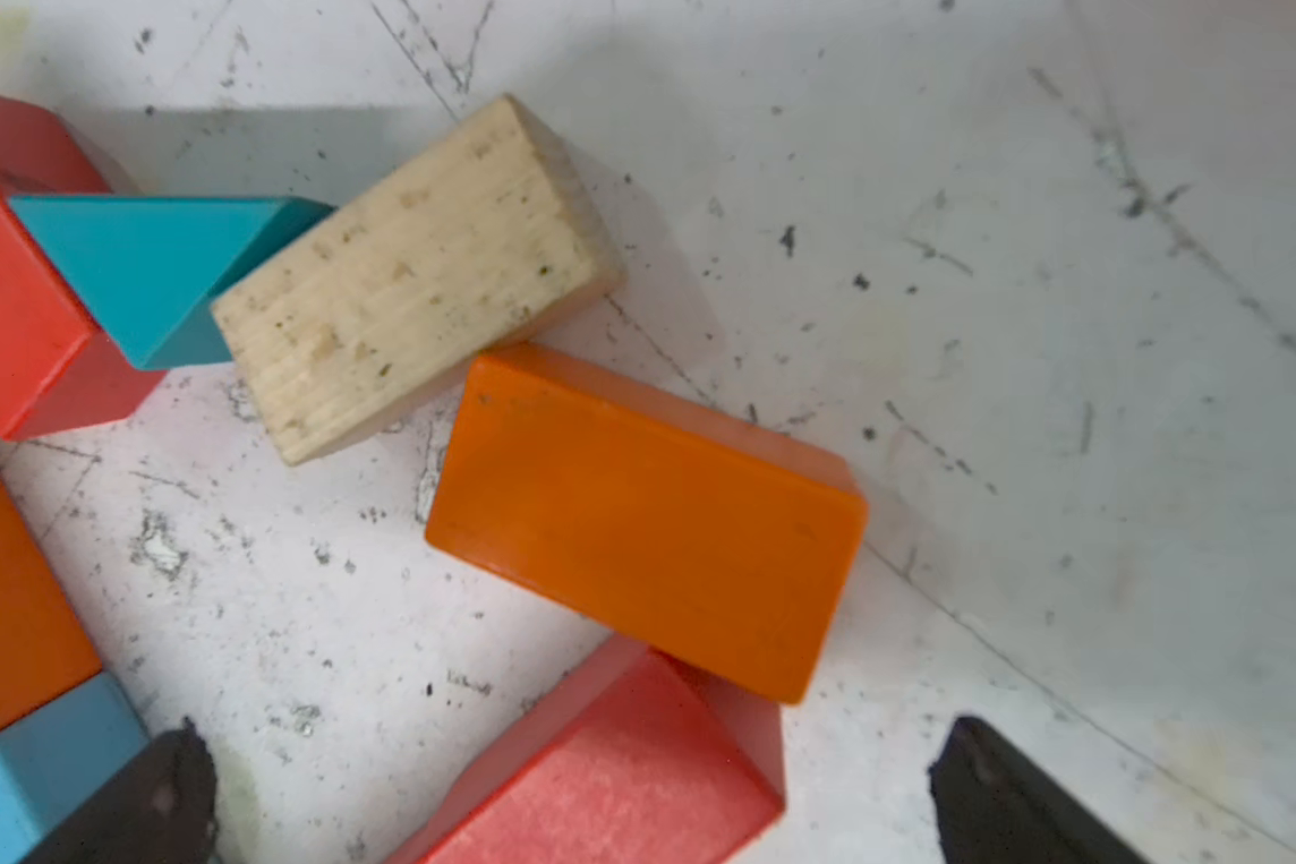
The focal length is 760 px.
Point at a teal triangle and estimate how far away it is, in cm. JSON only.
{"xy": [146, 257], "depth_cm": 12.8}
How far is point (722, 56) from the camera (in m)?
0.13
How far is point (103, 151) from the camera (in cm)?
16.4
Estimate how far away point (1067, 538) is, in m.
0.12
